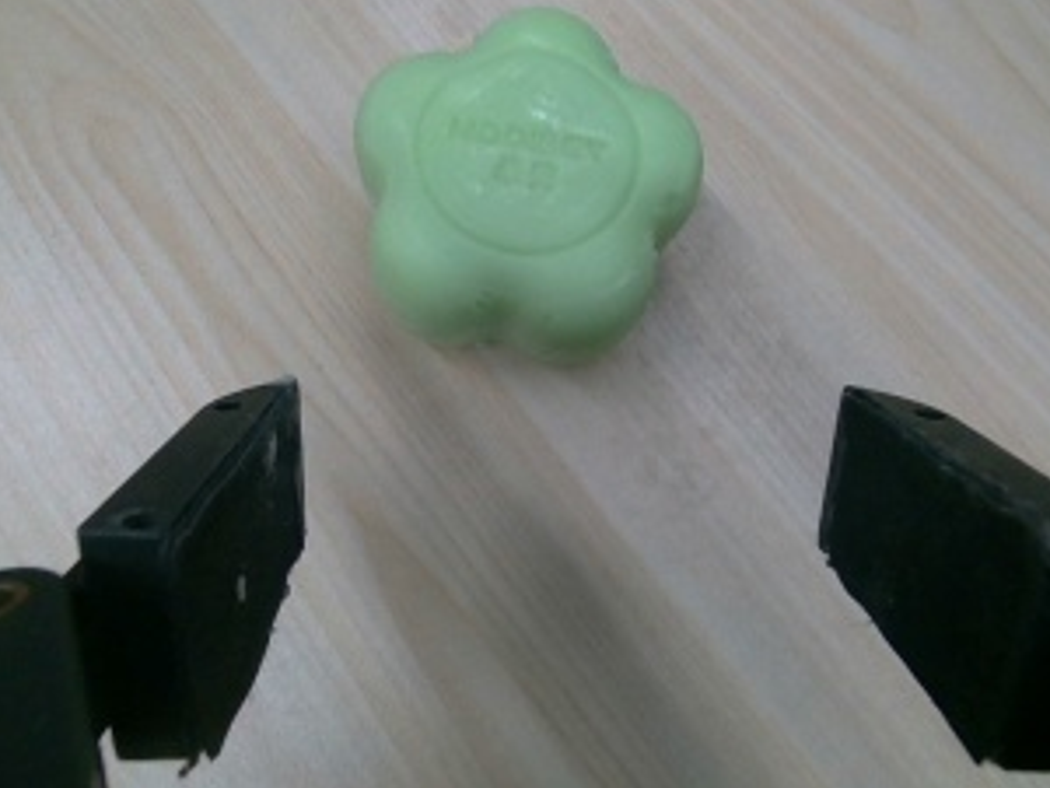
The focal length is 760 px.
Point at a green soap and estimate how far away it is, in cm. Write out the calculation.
Pixel: (530, 155)
Edge pixels: (530, 12), (530, 351)
Size in the image = 351 - 12 = 339 px
Real size ≈ 6.4 cm
Distance from the camera = focal length * real size / size in the image = 760 * 6.4 / 339 = 14.3 cm
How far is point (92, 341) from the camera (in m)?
0.159
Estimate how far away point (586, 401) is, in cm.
16.1
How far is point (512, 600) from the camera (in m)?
0.151
